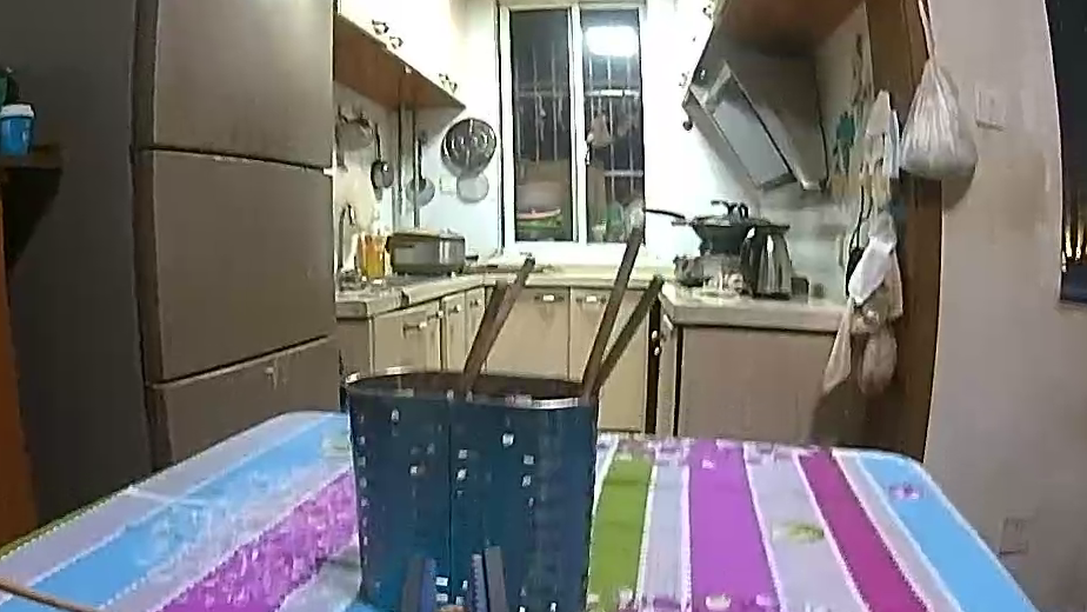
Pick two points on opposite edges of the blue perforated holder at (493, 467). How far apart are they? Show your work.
Physical span ≈ 13.9 cm
Edges: (358, 489), (592, 502)
Span in pixels = √((592 - 358)² + (502 - 489)²) = 234 px
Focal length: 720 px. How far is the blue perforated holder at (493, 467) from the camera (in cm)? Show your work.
Depth = focal length · physical span / span in pixels = 720 · 13.9 / 234 = 42.8 cm
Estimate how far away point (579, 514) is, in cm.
41.0
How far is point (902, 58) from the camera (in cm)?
125.8
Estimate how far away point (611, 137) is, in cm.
352.9
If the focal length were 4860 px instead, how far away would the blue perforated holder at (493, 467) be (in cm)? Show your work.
Depth = focal length · physical span / span in pixels = 4860 · 13.9 / 234 = 288.7 cm
